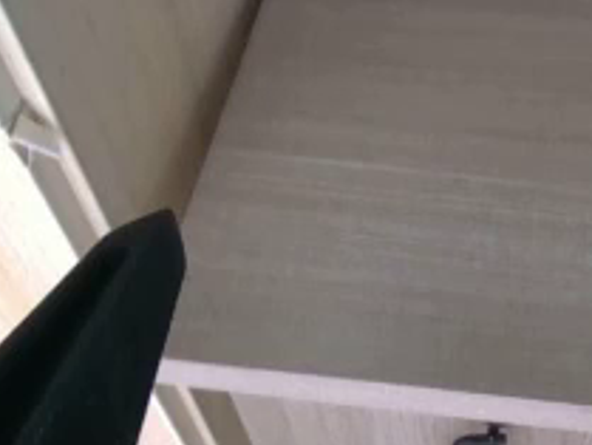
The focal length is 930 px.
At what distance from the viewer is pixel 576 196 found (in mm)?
476

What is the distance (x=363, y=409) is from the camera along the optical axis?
1.521ft

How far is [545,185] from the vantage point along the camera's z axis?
1.588 ft

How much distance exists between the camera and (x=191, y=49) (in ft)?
1.744

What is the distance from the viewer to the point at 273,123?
1.739ft

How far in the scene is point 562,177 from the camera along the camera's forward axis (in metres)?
0.485

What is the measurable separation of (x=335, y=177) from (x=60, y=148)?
0.466 feet

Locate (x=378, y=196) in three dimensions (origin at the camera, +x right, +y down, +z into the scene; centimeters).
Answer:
(4.3, -1.2, 49.1)

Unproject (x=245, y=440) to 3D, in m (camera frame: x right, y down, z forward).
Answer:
(-0.036, 0.162, 0.706)

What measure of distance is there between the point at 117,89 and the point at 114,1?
4.0cm

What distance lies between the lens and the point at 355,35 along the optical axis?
567mm

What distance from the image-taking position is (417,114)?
0.524 meters

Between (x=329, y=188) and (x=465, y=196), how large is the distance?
7.1 centimetres

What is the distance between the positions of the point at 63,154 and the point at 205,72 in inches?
5.77

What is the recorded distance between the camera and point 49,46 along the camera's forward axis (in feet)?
1.319

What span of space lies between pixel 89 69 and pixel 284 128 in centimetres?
12.5

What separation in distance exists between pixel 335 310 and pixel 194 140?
152mm

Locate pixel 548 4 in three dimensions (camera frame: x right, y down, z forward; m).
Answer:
(0.153, -0.132, 0.568)
